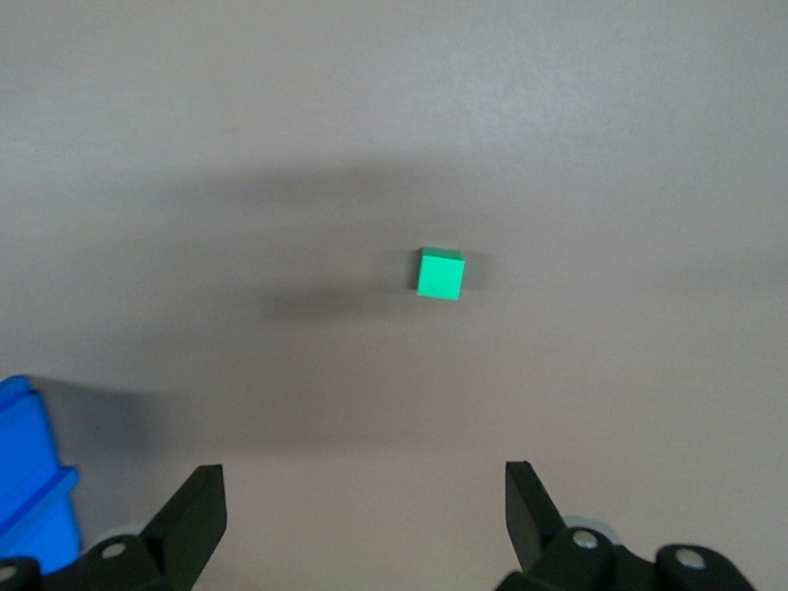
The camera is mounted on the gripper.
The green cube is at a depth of 0.405 meters.
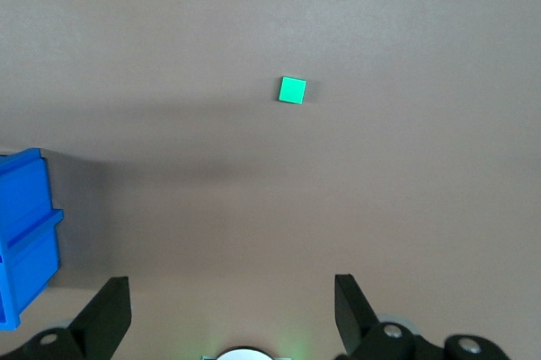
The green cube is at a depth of 0.524 meters.
